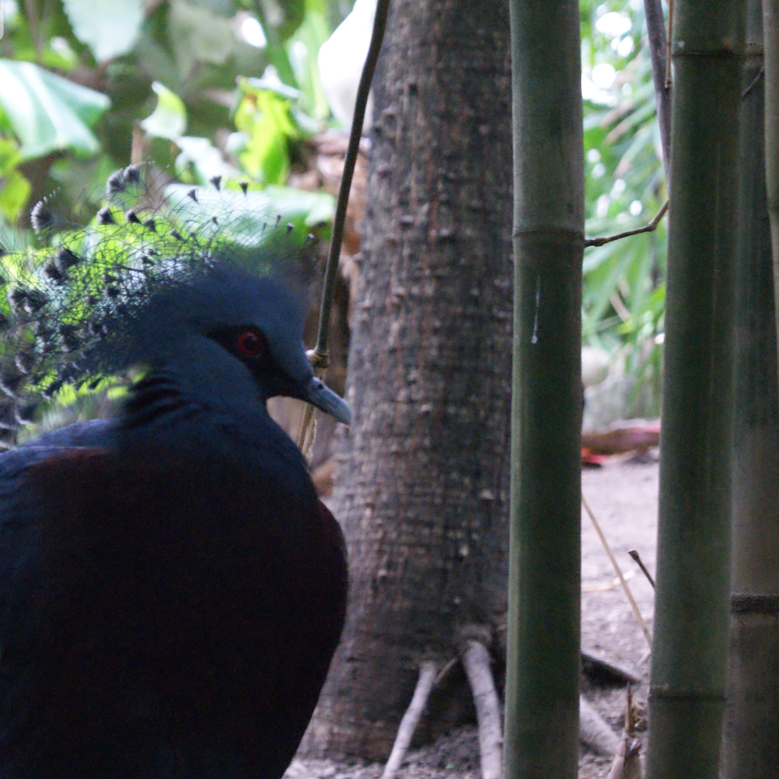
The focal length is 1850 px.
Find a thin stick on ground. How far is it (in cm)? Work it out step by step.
Position in the image: (618, 571)
Opposite edges: (583, 494), (652, 648)
Size in pixels = √((652 − 583)² + (648 − 494)²) = 169 px
True size ≈ 14.2 cm
Depth = focal length × true size / size in pixels = 1850 × 14.2 / 169 = 155.4 cm
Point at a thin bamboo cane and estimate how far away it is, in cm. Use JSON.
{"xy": [756, 550], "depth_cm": 121.4}
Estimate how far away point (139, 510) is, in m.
1.34
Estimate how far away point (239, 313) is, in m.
1.45
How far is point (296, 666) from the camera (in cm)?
138.1
